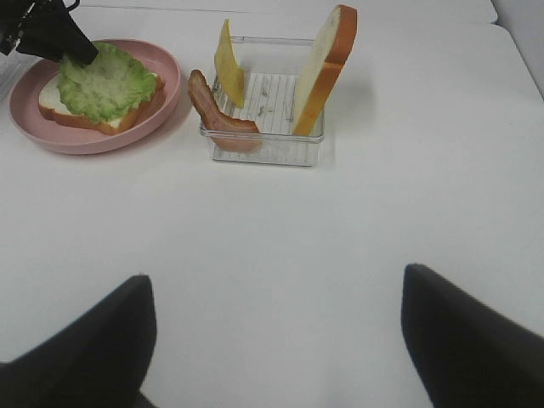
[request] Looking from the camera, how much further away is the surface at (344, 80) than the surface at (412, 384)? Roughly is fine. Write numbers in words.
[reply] twenty-five centimetres
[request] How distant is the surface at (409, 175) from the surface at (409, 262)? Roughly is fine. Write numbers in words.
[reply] eleven centimetres
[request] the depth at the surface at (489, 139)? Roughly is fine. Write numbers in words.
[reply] fifty centimetres
